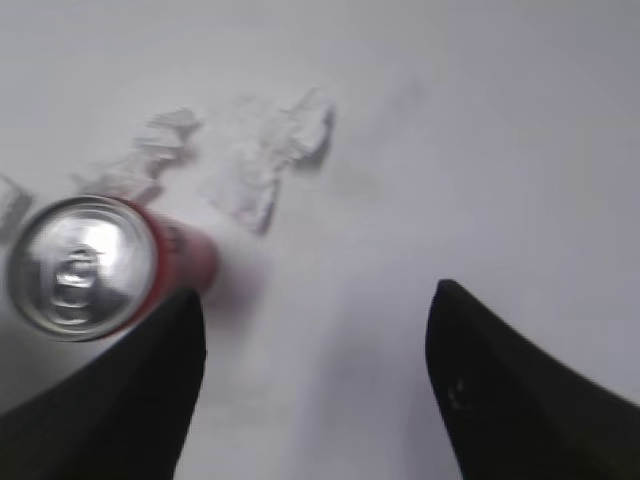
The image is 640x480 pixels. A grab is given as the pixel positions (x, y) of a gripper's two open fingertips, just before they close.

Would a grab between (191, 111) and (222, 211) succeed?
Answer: No

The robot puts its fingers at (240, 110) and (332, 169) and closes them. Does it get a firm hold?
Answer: Yes

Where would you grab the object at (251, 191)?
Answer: [[238, 96], [331, 181]]

